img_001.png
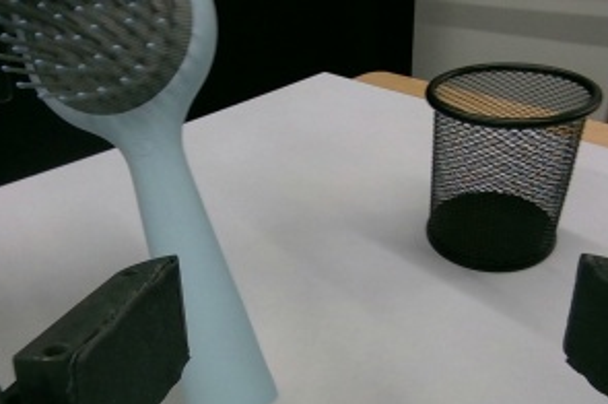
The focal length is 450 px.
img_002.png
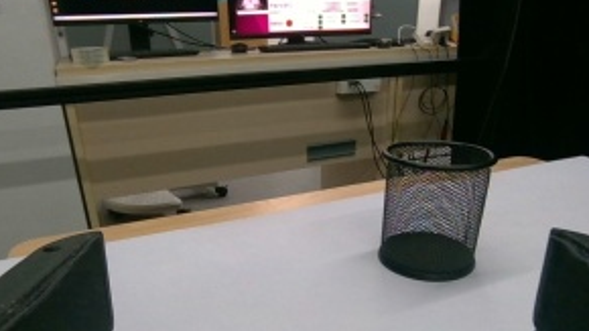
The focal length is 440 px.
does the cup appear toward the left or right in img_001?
right
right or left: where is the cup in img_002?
right
